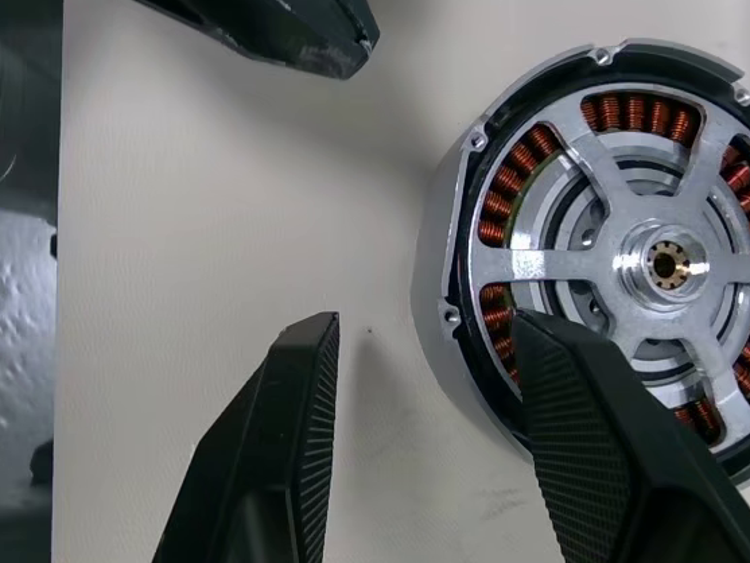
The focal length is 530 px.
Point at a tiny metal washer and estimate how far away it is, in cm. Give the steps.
Pixel: (665, 257)
Edge pixels: (668, 241), (668, 288)
Apparent size = 288 - 241 = 47 px
Real size ≈ 1.0 cm
Depth = focal length × real size / apparent size = 530 × 1.0 / 47 = 11.3 cm
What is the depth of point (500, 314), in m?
0.111
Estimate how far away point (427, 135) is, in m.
0.135
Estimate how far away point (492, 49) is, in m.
0.140
